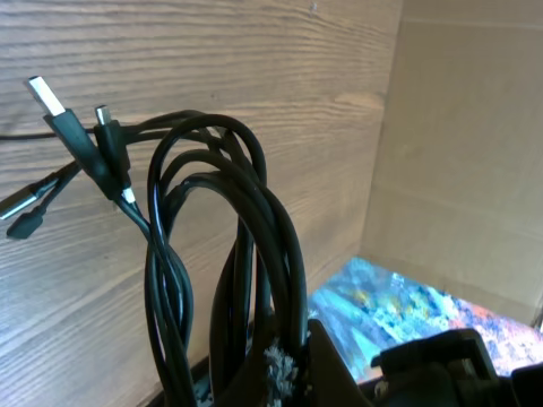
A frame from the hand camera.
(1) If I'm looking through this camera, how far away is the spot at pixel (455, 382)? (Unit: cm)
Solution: 14.4
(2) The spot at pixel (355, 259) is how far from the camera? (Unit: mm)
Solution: 1036
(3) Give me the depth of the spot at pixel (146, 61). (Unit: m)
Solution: 0.348
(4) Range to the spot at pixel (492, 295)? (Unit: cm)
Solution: 81.5
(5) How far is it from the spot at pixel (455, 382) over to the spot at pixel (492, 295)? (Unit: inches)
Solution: 32.1
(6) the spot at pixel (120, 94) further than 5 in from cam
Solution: Yes
